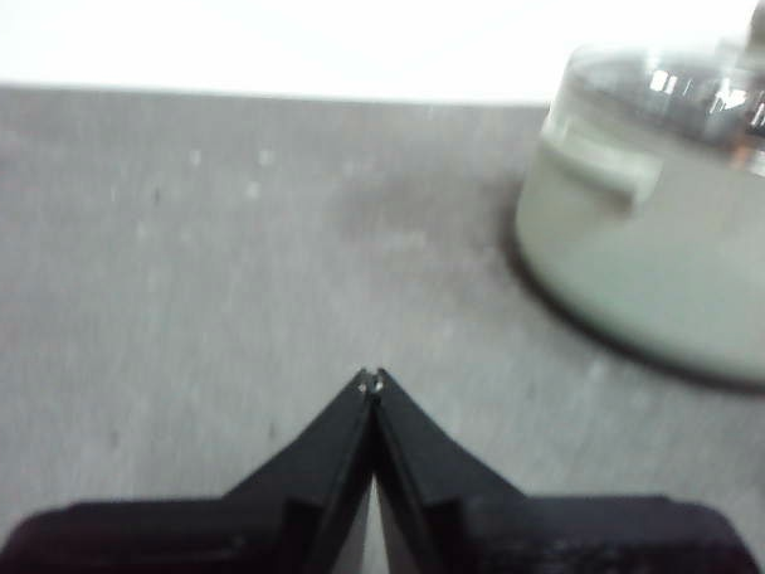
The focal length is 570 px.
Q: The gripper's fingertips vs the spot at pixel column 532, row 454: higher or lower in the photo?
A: higher
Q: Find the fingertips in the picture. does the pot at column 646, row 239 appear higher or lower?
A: higher
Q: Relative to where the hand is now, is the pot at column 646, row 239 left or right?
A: right
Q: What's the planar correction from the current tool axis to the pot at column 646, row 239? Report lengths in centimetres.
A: right: 14.9 centimeters and down: 2.1 centimeters
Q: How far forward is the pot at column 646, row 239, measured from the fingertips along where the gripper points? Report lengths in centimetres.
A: 18.3 centimeters
